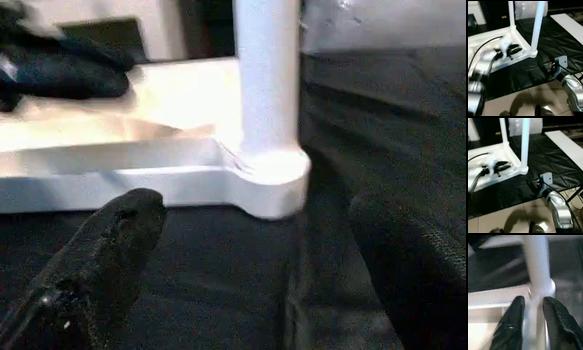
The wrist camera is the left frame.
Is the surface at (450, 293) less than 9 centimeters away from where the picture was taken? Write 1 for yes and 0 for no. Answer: 1
